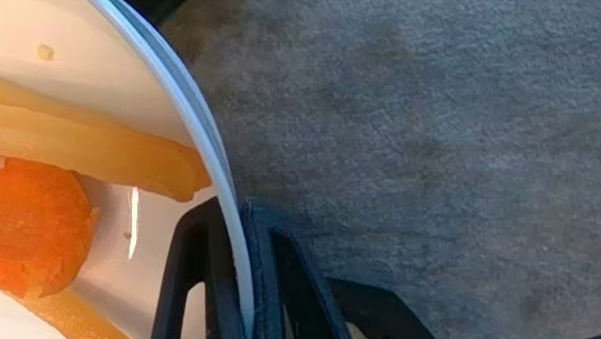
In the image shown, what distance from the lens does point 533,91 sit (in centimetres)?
76.0

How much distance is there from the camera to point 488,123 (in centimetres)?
77.2

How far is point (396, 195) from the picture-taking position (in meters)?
0.80

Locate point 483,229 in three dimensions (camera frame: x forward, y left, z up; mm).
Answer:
(803, -190, -66)

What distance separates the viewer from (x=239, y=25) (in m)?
0.77

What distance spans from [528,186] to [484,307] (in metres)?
0.14

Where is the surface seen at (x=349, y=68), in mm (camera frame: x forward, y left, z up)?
(769, -46, 101)

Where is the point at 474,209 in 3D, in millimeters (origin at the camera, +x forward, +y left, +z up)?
(798, -179, -45)

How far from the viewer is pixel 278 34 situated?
76.6 cm

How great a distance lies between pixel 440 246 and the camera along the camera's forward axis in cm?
81.2

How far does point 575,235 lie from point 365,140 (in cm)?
23.6

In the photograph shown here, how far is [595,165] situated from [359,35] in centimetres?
26.7

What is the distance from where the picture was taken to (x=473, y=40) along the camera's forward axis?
75.3 cm

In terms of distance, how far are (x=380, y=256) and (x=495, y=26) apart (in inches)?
10.33

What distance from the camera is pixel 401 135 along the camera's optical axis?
2.568 feet

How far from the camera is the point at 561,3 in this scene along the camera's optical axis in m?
0.74
